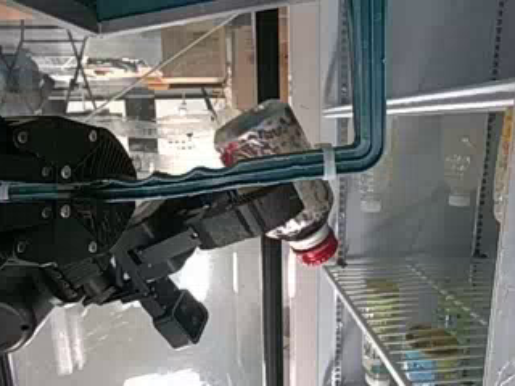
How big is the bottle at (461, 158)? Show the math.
True size ~ 12.3 cm
Opposite edges: (460, 130), (463, 205)
Size in pixels = sqrt((463 - 460)**2 + (205 - 130)**2) = 75 px
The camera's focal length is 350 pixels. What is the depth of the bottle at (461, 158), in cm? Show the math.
Depth = focal length * true size / size in pixels = 350 * 12.3 / 75 = 57.4 cm
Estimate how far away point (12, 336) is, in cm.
34.7
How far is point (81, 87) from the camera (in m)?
0.624
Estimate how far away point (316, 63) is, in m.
0.610
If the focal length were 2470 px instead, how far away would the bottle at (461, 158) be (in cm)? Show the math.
Depth = focal length * true size / size in pixels = 2470 * 12.3 / 75 = 405.1 cm
